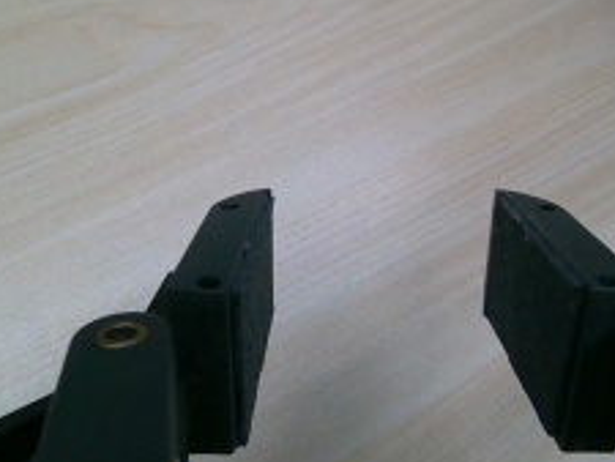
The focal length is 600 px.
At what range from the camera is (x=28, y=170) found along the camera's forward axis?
15.9cm

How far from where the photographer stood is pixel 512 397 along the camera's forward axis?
13.3 cm

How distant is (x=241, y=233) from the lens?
9.4cm

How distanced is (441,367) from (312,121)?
0.078 meters

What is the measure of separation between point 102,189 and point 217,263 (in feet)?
0.274

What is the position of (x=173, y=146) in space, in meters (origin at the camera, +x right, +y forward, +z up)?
(-0.036, 0.165, 0.023)

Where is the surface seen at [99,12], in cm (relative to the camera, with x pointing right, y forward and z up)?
(-6.4, 18.8, 6.8)

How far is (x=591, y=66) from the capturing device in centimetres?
18.8

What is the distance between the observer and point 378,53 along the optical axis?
18.6 cm

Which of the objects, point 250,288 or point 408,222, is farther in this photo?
point 408,222

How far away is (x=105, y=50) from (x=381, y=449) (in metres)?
0.137

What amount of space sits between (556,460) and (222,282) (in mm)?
92

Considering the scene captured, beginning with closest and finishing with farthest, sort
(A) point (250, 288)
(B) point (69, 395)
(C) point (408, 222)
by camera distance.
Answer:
(B) point (69, 395) < (A) point (250, 288) < (C) point (408, 222)

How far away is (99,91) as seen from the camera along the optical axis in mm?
173

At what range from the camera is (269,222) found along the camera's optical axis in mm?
113

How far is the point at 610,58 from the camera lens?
0.624 feet

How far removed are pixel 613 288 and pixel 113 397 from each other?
0.062 metres

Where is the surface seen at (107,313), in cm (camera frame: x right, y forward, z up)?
(-4.6, 14.1, -1.9)

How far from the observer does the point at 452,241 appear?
6.05 inches

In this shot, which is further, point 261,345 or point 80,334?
point 261,345

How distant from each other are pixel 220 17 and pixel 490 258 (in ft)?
0.404

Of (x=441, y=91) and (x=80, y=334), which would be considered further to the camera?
(x=441, y=91)

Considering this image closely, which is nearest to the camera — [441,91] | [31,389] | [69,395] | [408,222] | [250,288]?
[69,395]
